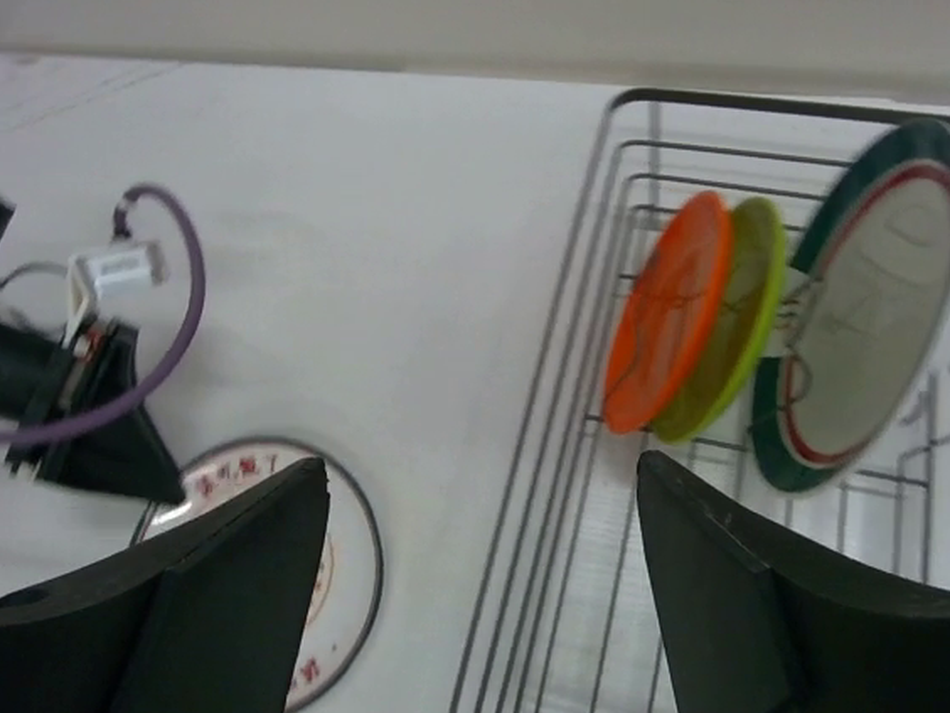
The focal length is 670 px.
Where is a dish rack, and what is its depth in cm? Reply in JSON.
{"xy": [563, 696], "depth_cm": 38.8}
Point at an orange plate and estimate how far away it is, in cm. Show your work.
Position in the image: (672, 305)
Opposite edges: (623, 431), (717, 197)
Span in pixels = sqrt((717 - 623)**2 + (431 - 197)**2) = 252 px
True span ~ 13.9 cm
Distance = focal length * true span / span in pixels = 670 * 13.9 / 252 = 37.0 cm
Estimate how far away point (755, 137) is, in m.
0.523
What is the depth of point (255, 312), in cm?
52.3
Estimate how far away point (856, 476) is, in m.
0.412
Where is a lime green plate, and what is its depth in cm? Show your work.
Position in the image: (755, 284)
Opposite edges: (688, 437), (775, 208)
Span in pixels = sqrt((775 - 688)**2 + (437 - 208)**2) = 245 px
True span ~ 12.6 cm
Distance = focal length * true span / span in pixels = 670 * 12.6 / 245 = 34.5 cm
